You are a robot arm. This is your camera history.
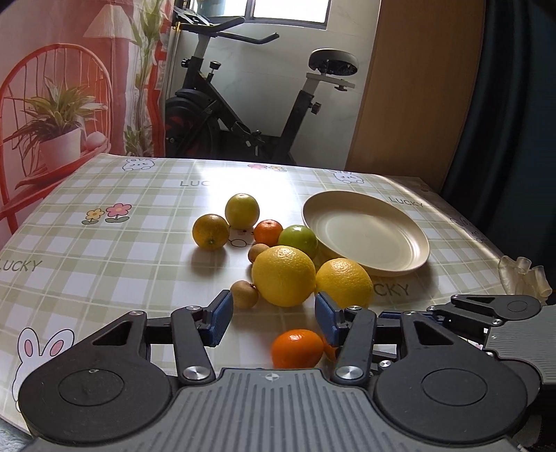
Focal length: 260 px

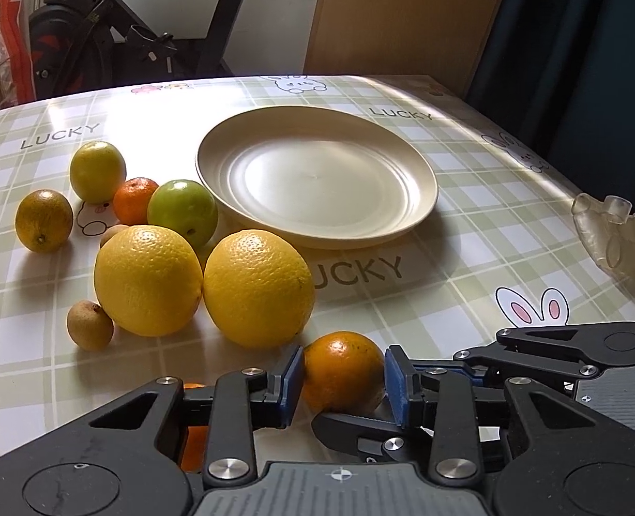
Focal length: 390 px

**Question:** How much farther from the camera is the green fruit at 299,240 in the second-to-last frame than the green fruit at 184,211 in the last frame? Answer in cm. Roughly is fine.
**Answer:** 6 cm

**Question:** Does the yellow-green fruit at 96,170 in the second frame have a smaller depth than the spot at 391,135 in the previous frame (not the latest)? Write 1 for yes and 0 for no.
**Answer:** 1

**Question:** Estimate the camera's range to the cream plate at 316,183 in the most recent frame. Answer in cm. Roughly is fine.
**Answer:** 31 cm

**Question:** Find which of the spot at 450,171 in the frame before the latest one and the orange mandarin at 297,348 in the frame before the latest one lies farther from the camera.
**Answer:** The spot at 450,171 in the frame before the latest one

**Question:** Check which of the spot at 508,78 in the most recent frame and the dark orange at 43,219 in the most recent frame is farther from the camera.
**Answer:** The spot at 508,78 in the most recent frame

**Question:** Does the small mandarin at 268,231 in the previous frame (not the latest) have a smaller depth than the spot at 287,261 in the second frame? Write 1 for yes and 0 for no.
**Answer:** 0

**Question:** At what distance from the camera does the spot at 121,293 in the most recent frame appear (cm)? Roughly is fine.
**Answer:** 16 cm

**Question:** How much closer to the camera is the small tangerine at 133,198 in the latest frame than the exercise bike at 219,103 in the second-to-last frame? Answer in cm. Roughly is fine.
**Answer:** 84 cm

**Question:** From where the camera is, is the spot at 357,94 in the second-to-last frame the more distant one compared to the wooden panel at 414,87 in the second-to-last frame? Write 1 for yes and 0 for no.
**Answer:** 1

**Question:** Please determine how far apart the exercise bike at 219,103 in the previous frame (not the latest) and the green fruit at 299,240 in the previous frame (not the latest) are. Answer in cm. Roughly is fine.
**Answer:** 104 cm

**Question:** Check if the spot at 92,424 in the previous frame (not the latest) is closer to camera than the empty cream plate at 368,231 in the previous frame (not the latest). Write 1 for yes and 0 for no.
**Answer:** 1

